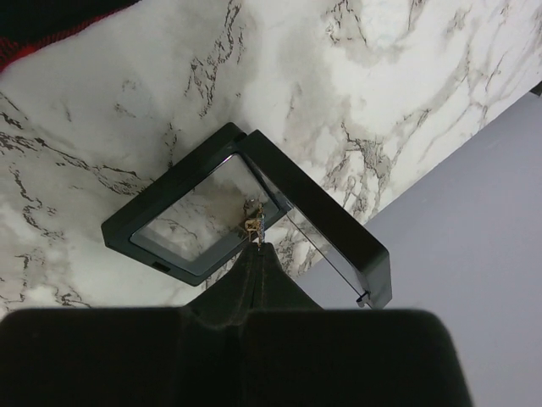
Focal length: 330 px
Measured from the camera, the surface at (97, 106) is 10.1 cm away.
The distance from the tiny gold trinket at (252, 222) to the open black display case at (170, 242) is 4.4 cm.
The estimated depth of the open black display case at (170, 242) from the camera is 16.0 cm.
